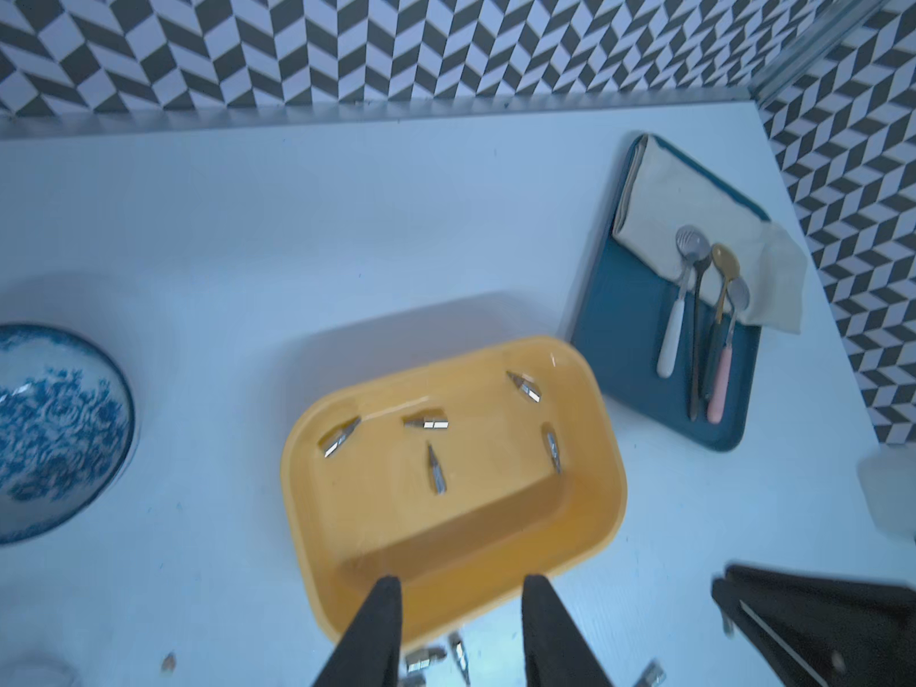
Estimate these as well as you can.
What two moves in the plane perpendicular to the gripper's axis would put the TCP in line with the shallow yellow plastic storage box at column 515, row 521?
right 7.8 cm; down 18.5 cm
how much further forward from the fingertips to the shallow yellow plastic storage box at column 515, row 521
17.7 cm
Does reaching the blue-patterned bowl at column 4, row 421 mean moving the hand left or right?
left
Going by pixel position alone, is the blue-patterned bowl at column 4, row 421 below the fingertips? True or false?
false
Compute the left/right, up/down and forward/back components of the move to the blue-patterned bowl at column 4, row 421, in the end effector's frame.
left 27.2 cm; down 5.9 cm; forward 14.1 cm
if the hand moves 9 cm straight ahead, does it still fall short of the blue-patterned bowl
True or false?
true
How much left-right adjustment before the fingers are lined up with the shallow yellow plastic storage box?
right 7.8 cm
